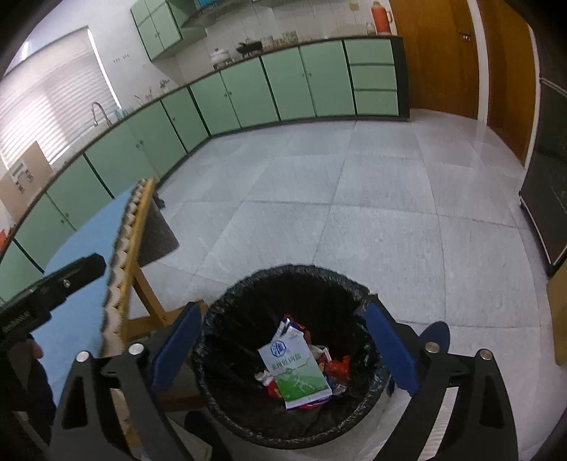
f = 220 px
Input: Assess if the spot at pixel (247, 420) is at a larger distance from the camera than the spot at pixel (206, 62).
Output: no
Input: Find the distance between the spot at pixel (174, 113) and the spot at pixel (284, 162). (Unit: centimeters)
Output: Best guess: 146 centimeters.
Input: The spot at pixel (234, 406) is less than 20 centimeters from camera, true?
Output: no
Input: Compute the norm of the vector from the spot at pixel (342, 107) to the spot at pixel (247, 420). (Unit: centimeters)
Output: roughly 206 centimeters
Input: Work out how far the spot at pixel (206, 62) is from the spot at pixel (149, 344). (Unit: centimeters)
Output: Best guess: 316 centimeters.
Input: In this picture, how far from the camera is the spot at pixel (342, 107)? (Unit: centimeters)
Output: I'd estimate 159 centimeters.
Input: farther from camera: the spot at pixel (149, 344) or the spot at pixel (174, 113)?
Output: That would be the spot at pixel (174, 113).
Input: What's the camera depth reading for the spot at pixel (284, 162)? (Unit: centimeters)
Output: Depth: 138 centimeters.
